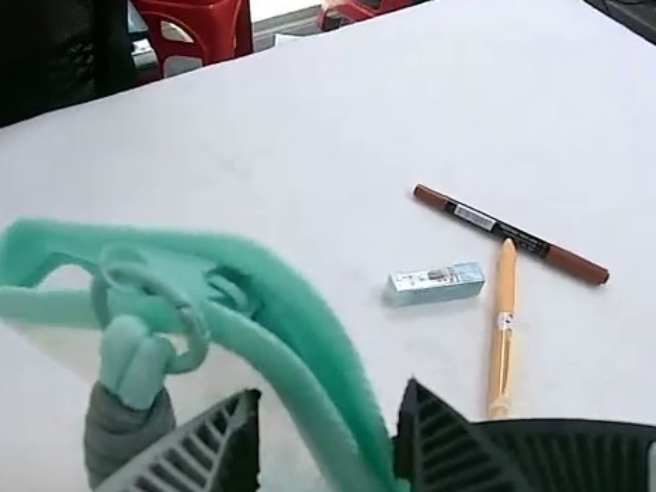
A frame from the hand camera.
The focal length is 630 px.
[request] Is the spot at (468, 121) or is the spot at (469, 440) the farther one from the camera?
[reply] The spot at (468, 121), I'd say.
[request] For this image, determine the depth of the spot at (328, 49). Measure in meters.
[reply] Depth: 0.53 m.
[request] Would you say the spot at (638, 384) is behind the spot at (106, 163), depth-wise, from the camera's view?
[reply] no
